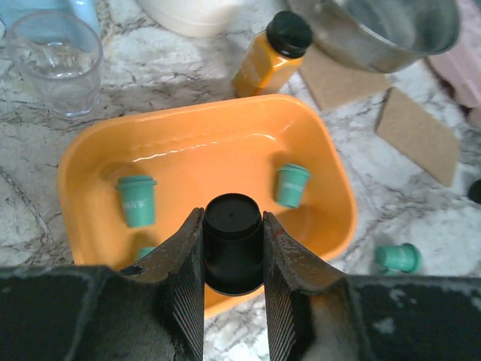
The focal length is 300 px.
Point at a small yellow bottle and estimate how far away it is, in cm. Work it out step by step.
Position in the image: (276, 52)
Opposite edges: (252, 42), (291, 75)
Apparent size = sqrt((291 - 252)**2 + (75 - 42)**2) = 51 px
Physical size ~ 5.0 cm
Depth = focal length * physical size / apparent size = 300 * 5.0 / 51 = 29.4 cm
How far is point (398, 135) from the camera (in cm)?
42.9
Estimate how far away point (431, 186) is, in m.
0.43
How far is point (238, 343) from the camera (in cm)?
27.6
